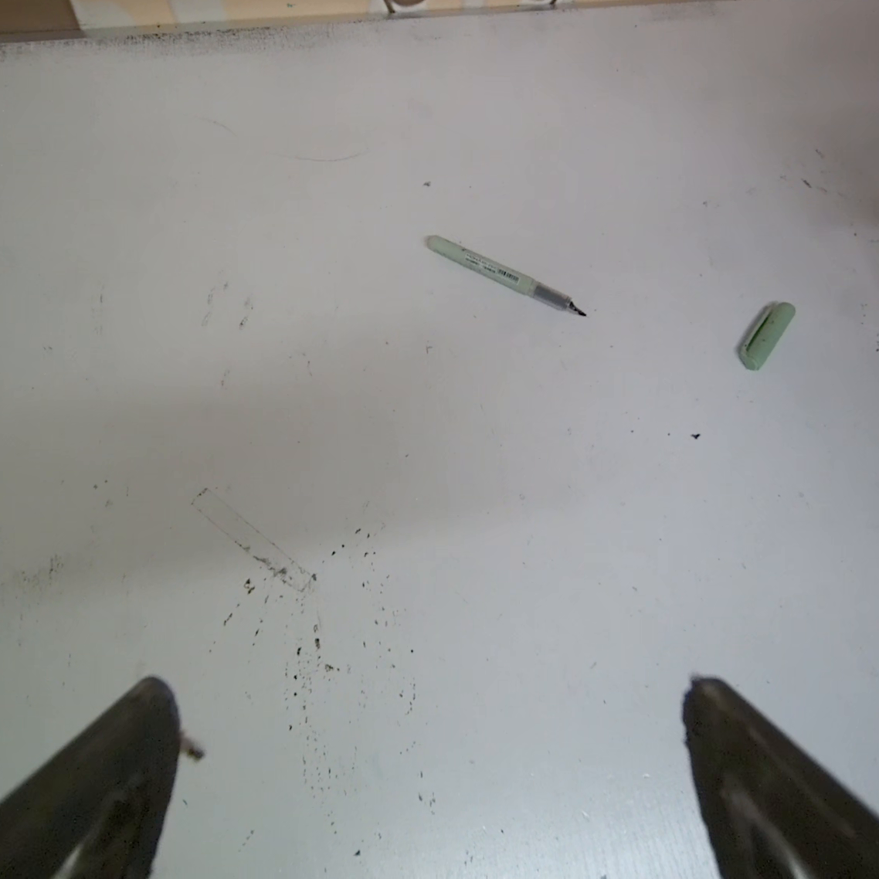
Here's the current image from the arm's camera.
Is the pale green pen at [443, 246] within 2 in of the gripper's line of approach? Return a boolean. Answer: true
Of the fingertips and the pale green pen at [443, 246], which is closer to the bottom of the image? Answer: the fingertips
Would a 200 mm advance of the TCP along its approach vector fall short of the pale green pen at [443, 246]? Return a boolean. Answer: true
